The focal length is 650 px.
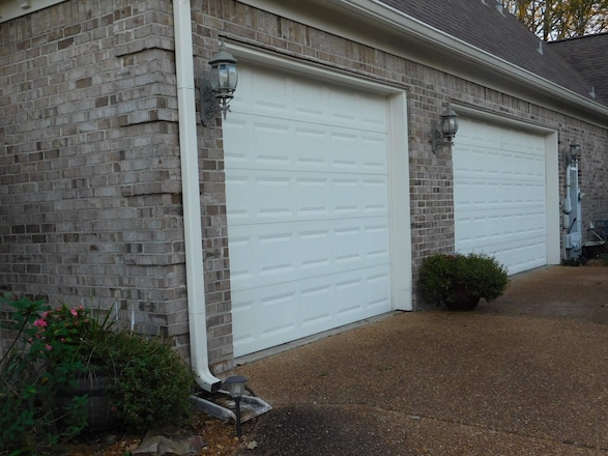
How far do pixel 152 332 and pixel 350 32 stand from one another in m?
3.77

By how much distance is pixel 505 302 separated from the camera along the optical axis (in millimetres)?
8484

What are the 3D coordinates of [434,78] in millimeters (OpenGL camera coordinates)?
(1651, 1893, -8240)

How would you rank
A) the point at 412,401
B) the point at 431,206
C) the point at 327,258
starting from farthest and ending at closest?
the point at 431,206, the point at 327,258, the point at 412,401

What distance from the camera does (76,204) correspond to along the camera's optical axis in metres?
5.26

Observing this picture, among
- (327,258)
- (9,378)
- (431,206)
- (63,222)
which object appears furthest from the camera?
(431,206)

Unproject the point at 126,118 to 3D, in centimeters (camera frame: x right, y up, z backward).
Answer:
(-132, 82, -485)

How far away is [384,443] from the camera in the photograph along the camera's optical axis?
385cm

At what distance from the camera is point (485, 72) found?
30.4 feet

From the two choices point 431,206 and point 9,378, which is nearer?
point 9,378

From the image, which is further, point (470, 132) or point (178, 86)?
point (470, 132)

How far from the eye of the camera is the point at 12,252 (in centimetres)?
581

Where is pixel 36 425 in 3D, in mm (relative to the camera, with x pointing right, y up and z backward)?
(-1489, -1099, -3587)

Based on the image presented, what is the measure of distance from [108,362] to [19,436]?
0.73m

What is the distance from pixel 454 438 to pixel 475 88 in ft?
21.0

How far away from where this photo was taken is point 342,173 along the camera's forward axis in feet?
22.8

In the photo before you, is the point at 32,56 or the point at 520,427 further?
the point at 32,56

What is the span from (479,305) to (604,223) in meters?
8.00

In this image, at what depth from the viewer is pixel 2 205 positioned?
5.83 m

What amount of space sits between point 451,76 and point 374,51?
6.07ft

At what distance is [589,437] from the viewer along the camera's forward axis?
3827mm

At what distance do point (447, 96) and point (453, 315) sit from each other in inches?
114

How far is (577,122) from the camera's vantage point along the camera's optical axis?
524 inches
